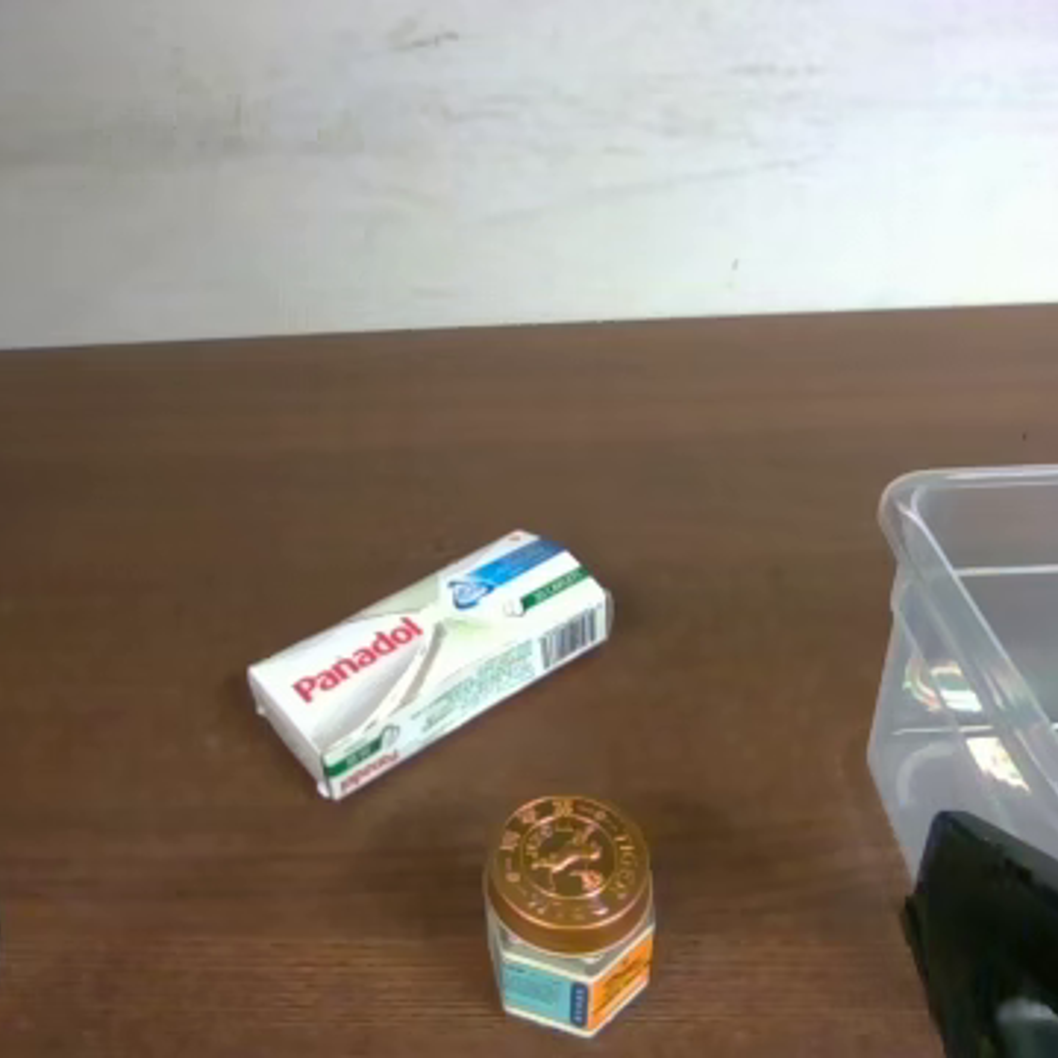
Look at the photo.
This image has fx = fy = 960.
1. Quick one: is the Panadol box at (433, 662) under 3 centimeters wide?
no
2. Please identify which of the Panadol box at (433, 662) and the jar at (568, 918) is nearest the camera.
The jar is closer to the camera.
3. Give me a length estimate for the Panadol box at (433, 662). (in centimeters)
That's around 12.4 centimeters.
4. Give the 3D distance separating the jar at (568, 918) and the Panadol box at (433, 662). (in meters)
It comes to 0.119 meters.
